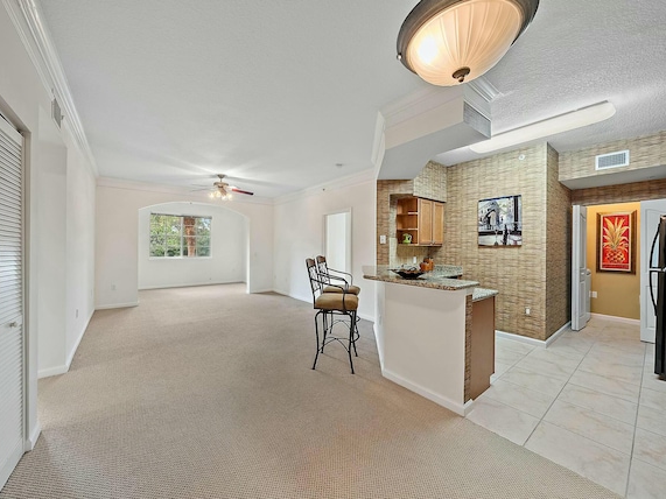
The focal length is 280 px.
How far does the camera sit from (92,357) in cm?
304

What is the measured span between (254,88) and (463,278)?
401cm

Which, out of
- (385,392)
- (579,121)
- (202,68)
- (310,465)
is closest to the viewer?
(310,465)

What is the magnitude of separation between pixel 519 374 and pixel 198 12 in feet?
13.0

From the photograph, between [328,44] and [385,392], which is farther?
[385,392]

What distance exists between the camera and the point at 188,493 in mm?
1421

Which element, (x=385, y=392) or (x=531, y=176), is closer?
(x=385, y=392)

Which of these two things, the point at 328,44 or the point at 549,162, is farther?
the point at 549,162

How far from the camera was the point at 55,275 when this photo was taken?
8.61 feet

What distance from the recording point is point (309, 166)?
464cm

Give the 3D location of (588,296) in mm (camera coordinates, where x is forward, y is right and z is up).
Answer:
(5101, 4492, -839)

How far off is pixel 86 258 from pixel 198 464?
4025mm

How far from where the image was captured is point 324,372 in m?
2.85

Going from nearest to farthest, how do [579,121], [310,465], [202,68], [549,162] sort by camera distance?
[310,465] → [202,68] → [579,121] → [549,162]

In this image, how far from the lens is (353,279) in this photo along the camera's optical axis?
17.3ft

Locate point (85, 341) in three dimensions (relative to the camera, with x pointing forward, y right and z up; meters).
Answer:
(3.52, -3.25, -1.20)

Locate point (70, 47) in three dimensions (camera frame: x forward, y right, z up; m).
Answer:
(1.77, -1.74, 1.33)

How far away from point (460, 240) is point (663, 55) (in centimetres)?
288

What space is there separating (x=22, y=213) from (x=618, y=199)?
21.7 feet

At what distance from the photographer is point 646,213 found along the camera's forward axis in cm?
392

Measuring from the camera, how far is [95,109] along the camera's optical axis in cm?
263

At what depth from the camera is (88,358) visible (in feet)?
9.85

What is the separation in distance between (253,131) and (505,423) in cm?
360
